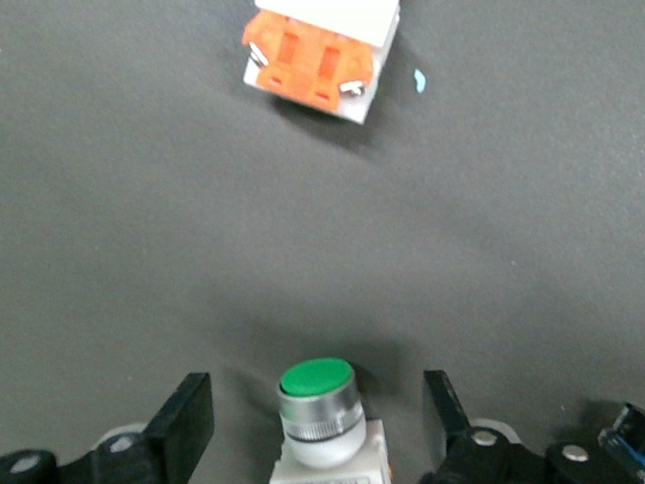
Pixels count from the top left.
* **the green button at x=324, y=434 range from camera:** 0.150 meters
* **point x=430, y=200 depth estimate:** 0.155 meters
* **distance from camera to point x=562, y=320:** 0.156 meters
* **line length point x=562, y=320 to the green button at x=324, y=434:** 0.090 meters
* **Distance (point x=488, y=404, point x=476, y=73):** 0.115 meters
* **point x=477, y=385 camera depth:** 0.165 meters
